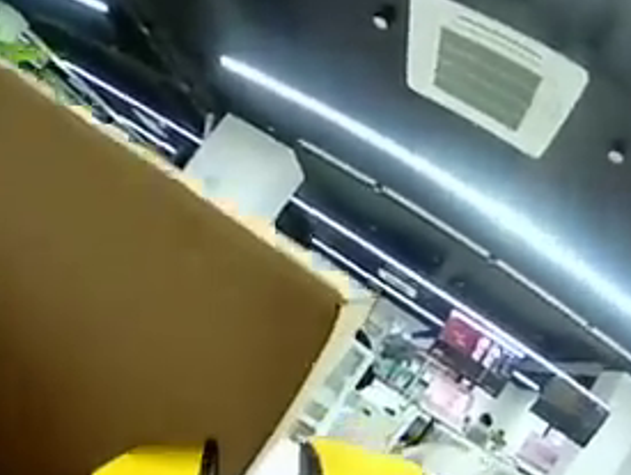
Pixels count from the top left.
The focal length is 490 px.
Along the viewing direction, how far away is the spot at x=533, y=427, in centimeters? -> It's 319.4 cm away.
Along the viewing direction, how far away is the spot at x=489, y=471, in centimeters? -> It's 214.2 cm away.
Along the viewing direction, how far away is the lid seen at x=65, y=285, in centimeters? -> It's 15.9 cm away.
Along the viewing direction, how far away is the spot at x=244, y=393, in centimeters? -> It's 13.2 cm away.
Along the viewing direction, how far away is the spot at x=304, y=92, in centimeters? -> It's 401.0 cm away.
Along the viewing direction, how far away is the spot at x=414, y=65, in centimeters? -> It's 266.7 cm away.
